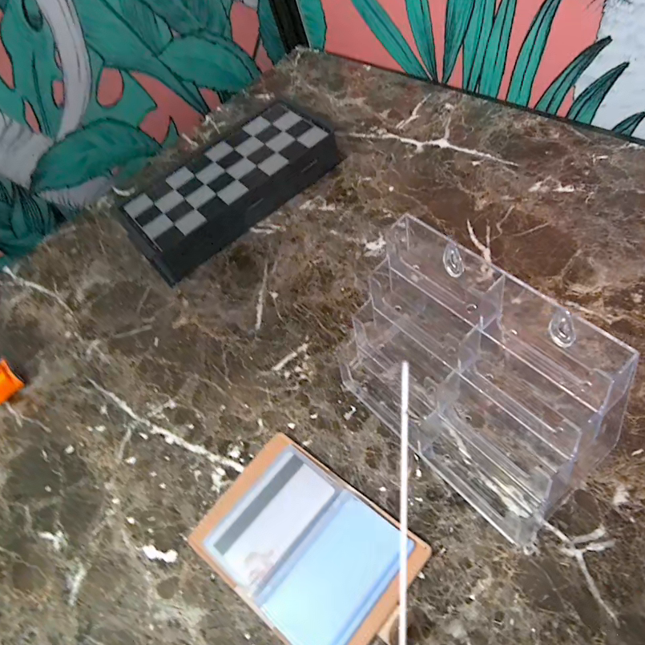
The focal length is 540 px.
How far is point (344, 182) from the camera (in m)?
0.615
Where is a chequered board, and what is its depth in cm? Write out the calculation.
Position in the image: (265, 147)
Edges: (142, 230), (308, 121)
Apparent size = sqrt((308 - 142)^2 + (230 - 121)^2) = 199 px
True size: about 22.1 cm
Distance = focal length * true size / apparent size = 540 * 22.1 / 199 = 60.0 cm
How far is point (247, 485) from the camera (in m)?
0.421
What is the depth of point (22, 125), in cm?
65.4
